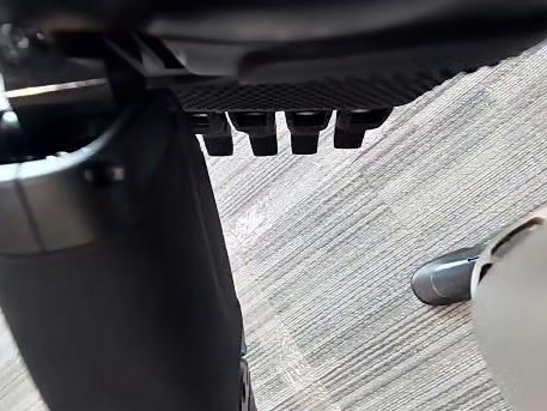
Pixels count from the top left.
Is it more than 130 centimeters from the camera to the surface at [332, 177]? (yes/no)

No.

What's the z-distance of the surface at [10, 258] from the camera?

3.9 centimeters.

From where the camera sits, does the surface at [318, 170] lie nearer than the surface at [281, 84]? (yes/no)

No.

Can you tell how far the surface at [431, 318] is from the camera?

52.9 centimeters.

What's the depth of the surface at [297, 277] in this frame?

59.2 centimeters.

